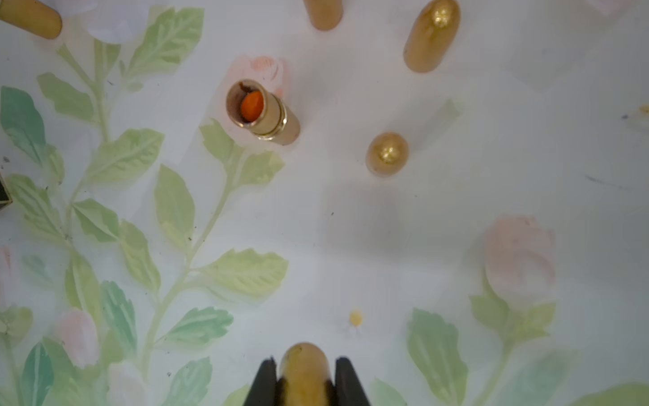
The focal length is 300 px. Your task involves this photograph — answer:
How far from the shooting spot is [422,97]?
0.517 feet

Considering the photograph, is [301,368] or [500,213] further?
[500,213]

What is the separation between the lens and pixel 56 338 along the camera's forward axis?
0.197 m

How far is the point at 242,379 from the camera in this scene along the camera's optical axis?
18.3cm

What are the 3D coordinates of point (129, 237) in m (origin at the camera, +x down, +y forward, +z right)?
(0.021, 0.184, -0.125)

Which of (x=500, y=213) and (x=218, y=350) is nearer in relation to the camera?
(x=500, y=213)

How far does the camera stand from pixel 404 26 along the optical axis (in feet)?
0.511

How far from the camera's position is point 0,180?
0.621ft

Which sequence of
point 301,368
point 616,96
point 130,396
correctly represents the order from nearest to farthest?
point 301,368 < point 616,96 < point 130,396

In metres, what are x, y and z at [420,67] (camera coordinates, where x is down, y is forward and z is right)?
(-0.062, 0.151, 0.047)

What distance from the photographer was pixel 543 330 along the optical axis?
16.1 cm

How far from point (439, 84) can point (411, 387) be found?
15.2 cm

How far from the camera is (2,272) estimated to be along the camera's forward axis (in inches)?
7.79

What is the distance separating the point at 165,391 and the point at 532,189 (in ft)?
0.790

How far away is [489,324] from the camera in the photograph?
16.3cm

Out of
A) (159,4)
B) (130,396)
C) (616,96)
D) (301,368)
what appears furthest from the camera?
(130,396)

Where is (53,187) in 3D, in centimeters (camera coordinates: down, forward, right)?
(-0.9, 18.8, -18.1)

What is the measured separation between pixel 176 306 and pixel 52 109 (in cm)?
14.4

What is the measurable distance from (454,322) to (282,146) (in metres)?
0.128

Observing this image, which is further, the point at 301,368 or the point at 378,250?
the point at 378,250

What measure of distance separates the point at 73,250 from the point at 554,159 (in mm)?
285

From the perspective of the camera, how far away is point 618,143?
15.0cm

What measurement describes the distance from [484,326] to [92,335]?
24.3 cm
